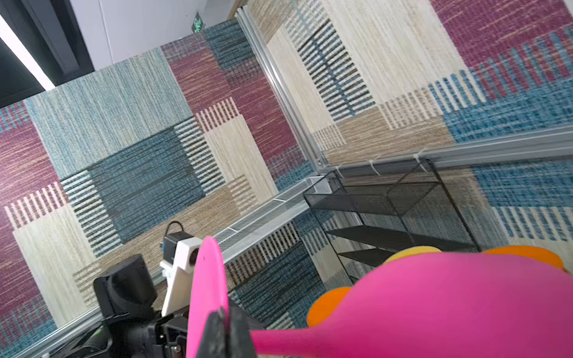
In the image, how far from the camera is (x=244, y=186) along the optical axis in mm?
925

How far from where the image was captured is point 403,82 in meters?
0.67

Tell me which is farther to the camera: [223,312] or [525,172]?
[525,172]

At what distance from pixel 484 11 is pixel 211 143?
651 millimetres

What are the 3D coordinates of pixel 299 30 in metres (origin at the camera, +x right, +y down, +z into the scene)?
(0.029, -0.365, 0.800)

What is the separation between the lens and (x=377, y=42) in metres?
0.66

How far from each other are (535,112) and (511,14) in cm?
14.4

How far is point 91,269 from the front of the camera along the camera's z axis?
2.355 feet

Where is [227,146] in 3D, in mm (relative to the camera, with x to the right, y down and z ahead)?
(-182, -94, 907)

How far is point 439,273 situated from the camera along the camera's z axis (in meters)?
0.16

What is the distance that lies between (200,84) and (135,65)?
7.62 inches

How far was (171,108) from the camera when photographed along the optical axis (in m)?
0.83

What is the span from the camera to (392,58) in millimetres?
651

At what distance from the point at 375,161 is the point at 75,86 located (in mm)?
786

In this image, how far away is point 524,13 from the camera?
47.5 centimetres

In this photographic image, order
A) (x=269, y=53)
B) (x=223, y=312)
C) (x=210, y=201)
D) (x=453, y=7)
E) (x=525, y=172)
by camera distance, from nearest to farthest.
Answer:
(x=223, y=312)
(x=453, y=7)
(x=525, y=172)
(x=210, y=201)
(x=269, y=53)

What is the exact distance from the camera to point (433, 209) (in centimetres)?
79.5

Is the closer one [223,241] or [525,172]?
[525,172]

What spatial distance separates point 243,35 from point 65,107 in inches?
22.41

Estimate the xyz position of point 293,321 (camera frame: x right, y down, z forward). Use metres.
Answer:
(0.010, 0.393, 0.968)

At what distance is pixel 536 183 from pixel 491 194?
7.7cm

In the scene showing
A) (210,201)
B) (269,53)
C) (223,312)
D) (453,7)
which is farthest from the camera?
(269,53)

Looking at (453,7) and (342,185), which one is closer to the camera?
(453,7)
